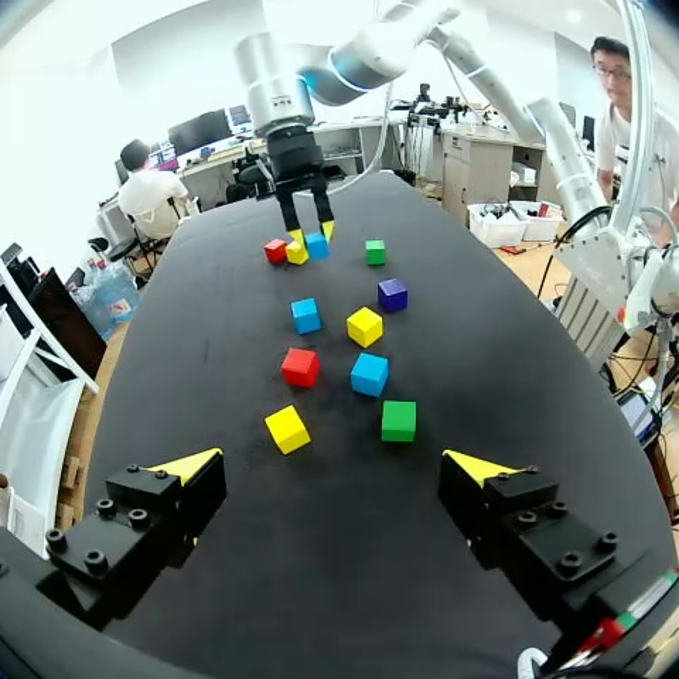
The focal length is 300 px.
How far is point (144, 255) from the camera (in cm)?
200.0
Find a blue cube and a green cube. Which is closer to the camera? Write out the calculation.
Blue cube: at (371, 368), depth ≈ 30.0 cm
Green cube: at (399, 413), depth ≈ 26.1 cm
Depths: 26.1 < 30.0
Closer: green cube
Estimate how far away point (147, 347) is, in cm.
41.9
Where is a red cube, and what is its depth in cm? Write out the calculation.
Position in the image: (303, 364)
Edges: (297, 385), (304, 349)
Span in the image = √((304 - 297)² + (385 - 349)²) = 37 px
True span ≈ 4.0 cm
Distance from the camera = focal length × true span / span in the image = 300 × 4.0 / 37 = 32.4 cm
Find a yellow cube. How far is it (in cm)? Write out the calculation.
Position in the image: (290, 434)
Edges: (278, 412), (297, 447)
Span in the image = √((297 - 278)² + (447 - 412)²) = 40 px
True span ≈ 3.8 cm
Distance from the camera = focal length × true span / span in the image = 300 × 3.8 / 40 = 28.5 cm
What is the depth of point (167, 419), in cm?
32.0
